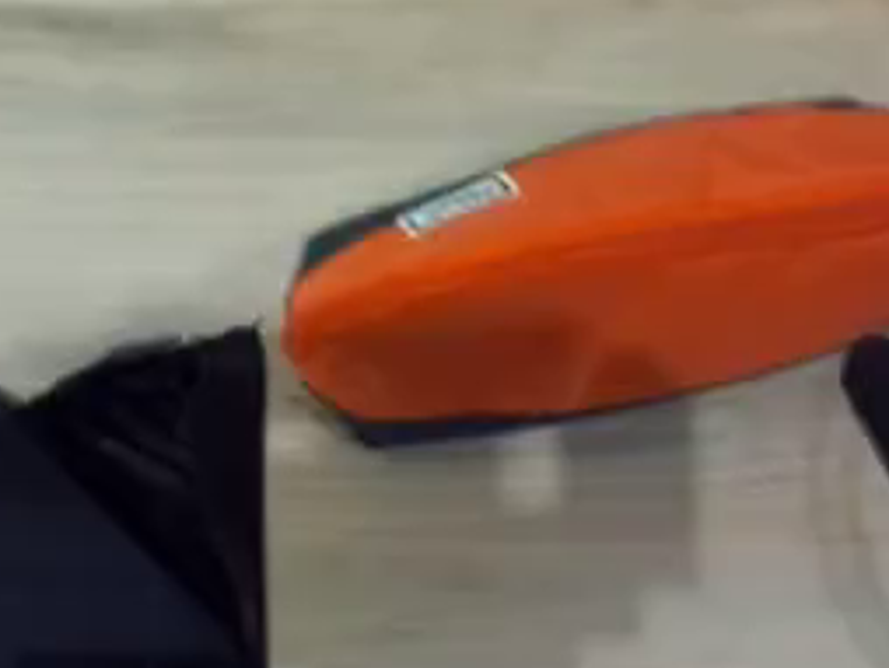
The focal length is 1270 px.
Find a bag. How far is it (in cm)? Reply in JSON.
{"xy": [666, 264], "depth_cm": 35.5}
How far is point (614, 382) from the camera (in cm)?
39.6
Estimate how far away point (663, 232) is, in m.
0.35
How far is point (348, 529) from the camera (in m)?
0.43
